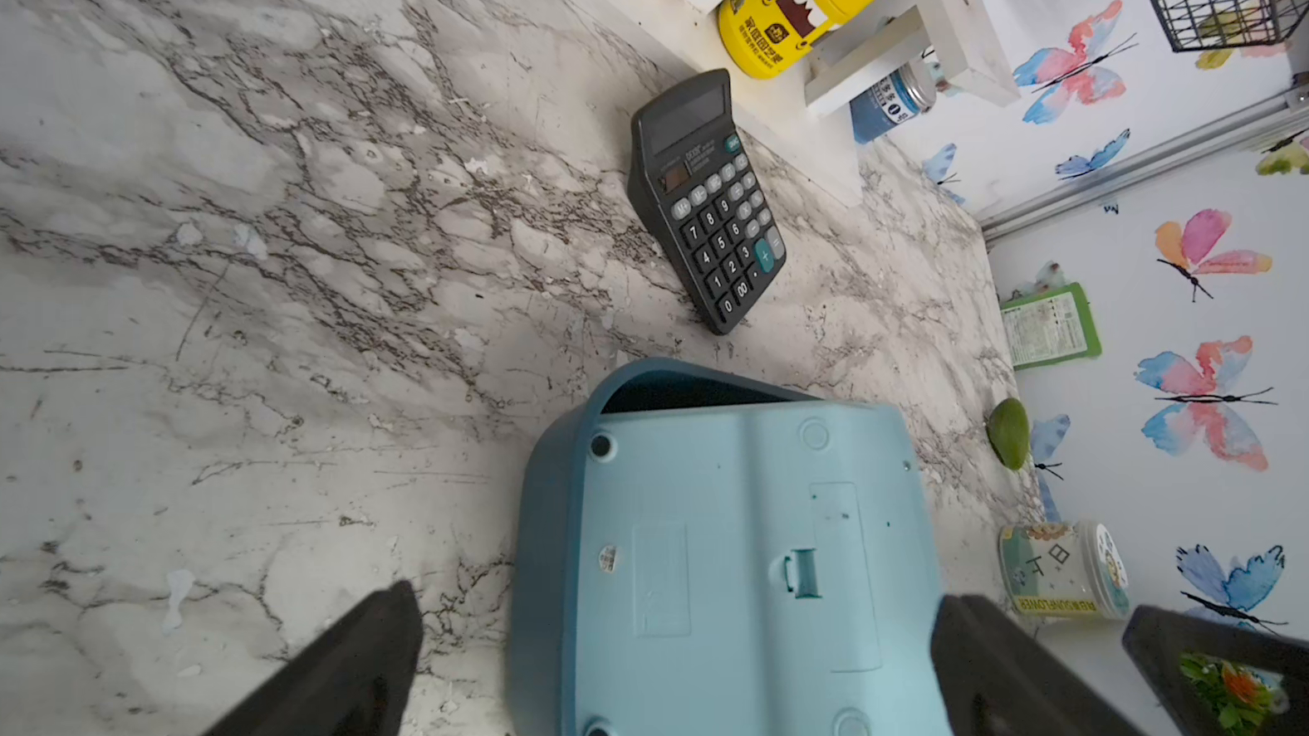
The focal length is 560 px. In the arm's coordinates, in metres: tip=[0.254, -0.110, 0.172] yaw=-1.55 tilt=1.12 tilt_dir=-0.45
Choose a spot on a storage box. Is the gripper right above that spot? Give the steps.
Storage box: pixel (538, 571)
Going straight down, the gripper lands at: (371, 610)
Error right in the picture: about 0.045 m
Error up in the picture: about 0.012 m
Picture right, in the arm's axes = (cos(yaw), sin(yaw)) = (cos(-1.55), sin(-1.55)) = (0.021, -1.000)
Picture up, in the arm's axes = (-sin(yaw), cos(yaw)) = (1.000, 0.021)
Move = error right * picture right + error up * picture up = 0.045 * (0.021, -1.000) + 0.012 * (1.000, 0.021) = (0.013, -0.045) m
Target = tip + move = (0.254, -0.110) + (0.013, -0.045) = (0.267, -0.155) m
Length of the move = sqrt(0.013^2 + (-0.045)^2) = 0.047 m
Lined up (within 0.02 m)? 0.047 >= 0.02, so no
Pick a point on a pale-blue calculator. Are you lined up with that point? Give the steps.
Pale-blue calculator: pixel (732, 571)
Going straight down, the gripper lands at: (371, 610)
Error right in the picture: about 0.086 m
Error up in the picture: about 0.011 m
Picture right, in the arm's axes = (cos(yaw), sin(yaw)) = (cos(-1.55), sin(-1.55)) = (0.021, -1.000)
Picture up, in the arm's axes = (-sin(yaw), cos(yaw)) = (1.000, 0.021)
Move = error right * picture right + error up * picture up = 0.086 * (0.021, -1.000) + 0.011 * (1.000, 0.021) = (0.013, -0.086) m
Target = tip + move = (0.254, -0.110) + (0.013, -0.086) = (0.267, -0.196) m
Length of the move = sqrt(0.013^2 + (-0.086)^2) = 0.087 m
Lined up (within 0.02 m)? 0.087 >= 0.02, so no
